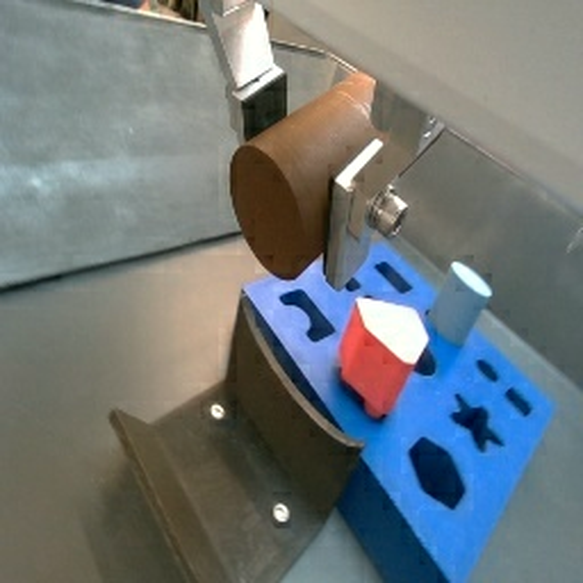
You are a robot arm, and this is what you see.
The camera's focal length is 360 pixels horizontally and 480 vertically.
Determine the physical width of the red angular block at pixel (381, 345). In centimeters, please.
Around 5.3 cm across.
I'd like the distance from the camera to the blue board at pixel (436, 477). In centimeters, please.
Depth: 27.8 cm.
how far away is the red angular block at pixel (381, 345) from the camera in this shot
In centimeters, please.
24.4 cm or so.
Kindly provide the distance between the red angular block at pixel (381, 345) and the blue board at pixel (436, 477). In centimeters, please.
It's about 10.3 cm.
